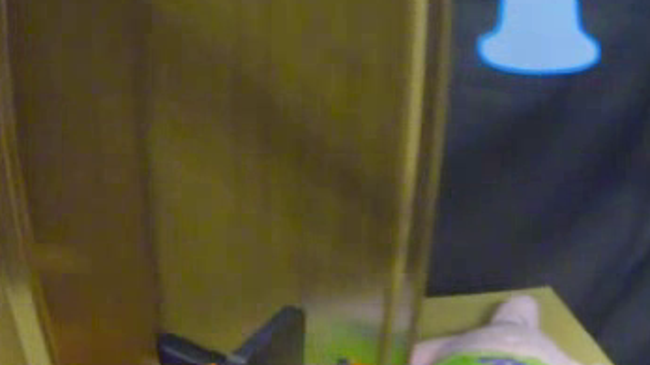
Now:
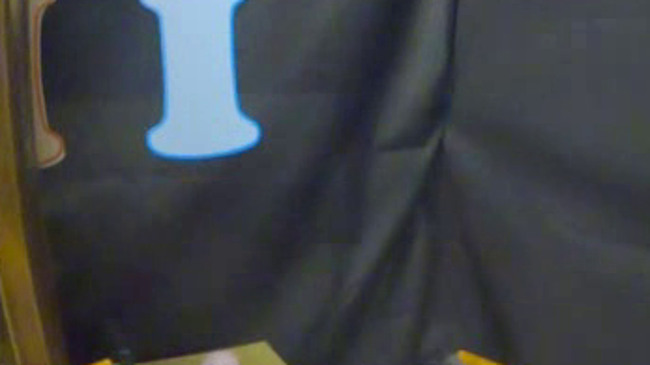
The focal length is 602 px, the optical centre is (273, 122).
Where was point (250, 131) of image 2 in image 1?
[589, 51]
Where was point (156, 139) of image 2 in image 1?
[488, 47]
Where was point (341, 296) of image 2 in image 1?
[636, 246]
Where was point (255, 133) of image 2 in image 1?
[594, 53]
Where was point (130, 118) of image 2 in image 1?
[463, 28]
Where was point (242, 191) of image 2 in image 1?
[567, 117]
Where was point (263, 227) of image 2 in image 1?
[580, 163]
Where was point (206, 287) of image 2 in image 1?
[509, 222]
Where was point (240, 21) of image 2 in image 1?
out of view
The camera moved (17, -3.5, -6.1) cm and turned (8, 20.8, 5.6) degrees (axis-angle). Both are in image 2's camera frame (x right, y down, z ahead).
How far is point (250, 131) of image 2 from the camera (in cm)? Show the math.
In image 1: (589, 51)
Lens distortion: too large to triangulate
Depth ≈ 95.5 cm
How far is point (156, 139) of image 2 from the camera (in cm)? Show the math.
In image 1: (488, 47)
Lens distortion: too large to triangulate
Depth ≈ 91.0 cm
